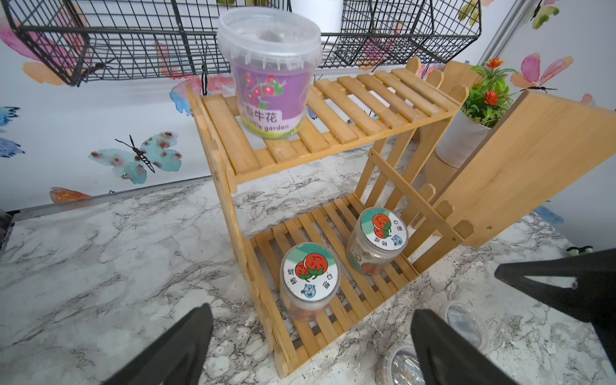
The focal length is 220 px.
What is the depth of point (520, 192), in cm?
36.5
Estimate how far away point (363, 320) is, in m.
0.366
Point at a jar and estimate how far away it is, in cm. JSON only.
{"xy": [379, 235], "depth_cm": 34.1}
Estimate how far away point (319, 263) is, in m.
0.301
